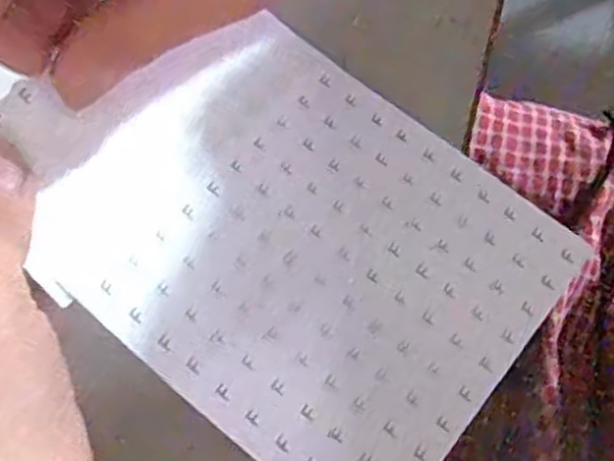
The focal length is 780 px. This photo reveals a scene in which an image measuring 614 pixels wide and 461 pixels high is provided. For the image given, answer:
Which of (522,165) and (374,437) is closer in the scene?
(374,437)

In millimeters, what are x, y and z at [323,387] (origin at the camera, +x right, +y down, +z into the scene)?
(5, 49, 242)

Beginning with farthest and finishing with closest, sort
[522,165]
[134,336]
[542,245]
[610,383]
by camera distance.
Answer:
1. [522,165]
2. [610,383]
3. [542,245]
4. [134,336]

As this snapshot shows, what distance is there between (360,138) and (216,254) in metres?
0.065

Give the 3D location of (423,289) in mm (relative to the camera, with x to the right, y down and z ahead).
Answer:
(39, 20, 256)

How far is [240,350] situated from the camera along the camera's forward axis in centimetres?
24.3

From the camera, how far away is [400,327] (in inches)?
9.91

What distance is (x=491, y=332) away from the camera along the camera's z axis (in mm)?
251

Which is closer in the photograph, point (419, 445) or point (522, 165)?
point (419, 445)

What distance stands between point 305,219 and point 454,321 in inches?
2.36

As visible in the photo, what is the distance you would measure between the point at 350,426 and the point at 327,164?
0.088m

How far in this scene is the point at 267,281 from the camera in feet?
0.829

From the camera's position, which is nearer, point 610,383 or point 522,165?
point 610,383

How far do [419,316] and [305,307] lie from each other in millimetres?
38

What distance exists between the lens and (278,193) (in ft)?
0.865

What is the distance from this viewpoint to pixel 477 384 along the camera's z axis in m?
0.245

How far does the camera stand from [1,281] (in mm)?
182

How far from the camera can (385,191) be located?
0.267 m

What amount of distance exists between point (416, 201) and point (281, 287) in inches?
2.17

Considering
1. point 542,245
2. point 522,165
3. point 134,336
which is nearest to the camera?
point 134,336

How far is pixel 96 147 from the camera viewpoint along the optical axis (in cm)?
24.7

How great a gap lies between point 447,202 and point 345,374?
69mm

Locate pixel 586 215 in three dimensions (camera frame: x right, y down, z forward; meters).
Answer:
(0.149, -0.008, 0.406)
